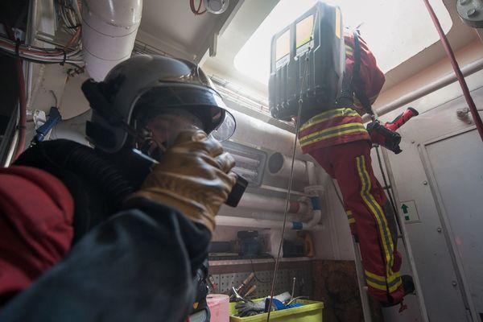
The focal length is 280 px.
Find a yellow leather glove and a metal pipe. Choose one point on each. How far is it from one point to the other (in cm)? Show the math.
Yellow leather glove: pixel (192, 177), depth ≈ 56.4 cm
Metal pipe: pixel (260, 223), depth ≈ 174.8 cm
Difference across the image ≈ 41.5 cm
Depth difference = 174.8 − 56.4 = 118.4 cm
Straight-line distance = √(difference across the image² + depth difference²) = √(41.5² + 118.4²) = 125.5 cm
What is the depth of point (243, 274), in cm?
171.4
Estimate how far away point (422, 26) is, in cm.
163.3
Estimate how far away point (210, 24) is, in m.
1.588
